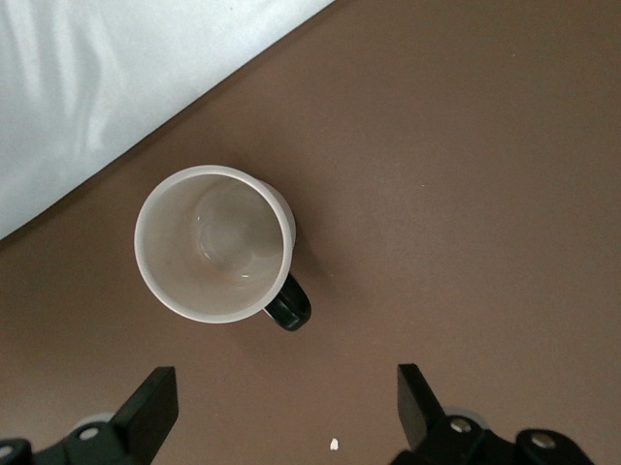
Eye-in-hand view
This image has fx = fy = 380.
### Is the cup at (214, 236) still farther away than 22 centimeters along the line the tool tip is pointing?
no

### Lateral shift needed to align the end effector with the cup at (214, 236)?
left by 6.8 centimeters

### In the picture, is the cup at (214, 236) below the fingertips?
no

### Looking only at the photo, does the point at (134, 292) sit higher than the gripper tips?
yes

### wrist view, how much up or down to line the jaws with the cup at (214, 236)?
up by 4.0 centimeters

